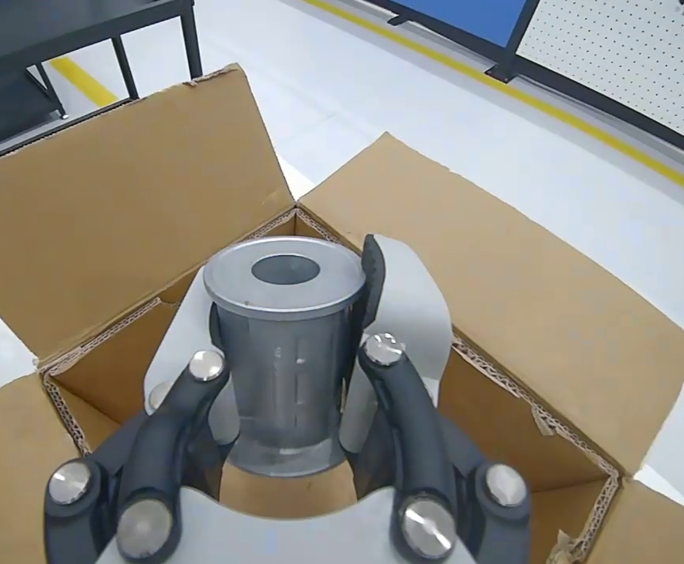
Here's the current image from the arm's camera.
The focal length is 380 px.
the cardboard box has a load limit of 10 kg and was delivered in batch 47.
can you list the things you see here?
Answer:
there's a robot gripper, a grey metal cylinder, an open cardboard box, a dark table, a pegboard panel, a blue panel and yellow lines on a pale floor.
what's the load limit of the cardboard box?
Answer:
the cardboard box has a load limit of 10 kg.
Verify: the spot at (668, 65) has smaller depth from the camera than the grey metal cylinder @ (284, 349).
Answer:
no
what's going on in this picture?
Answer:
a gripper is holding a grey metal cylindrical part over an open cardboard box in a workshop-like space.
How far is the spot at (158, 185) from me, looking through this camera, in cm? Digits only.
Answer:
26.8
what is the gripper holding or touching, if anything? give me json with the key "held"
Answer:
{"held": "grey metal cylinder with a hole in the top"}
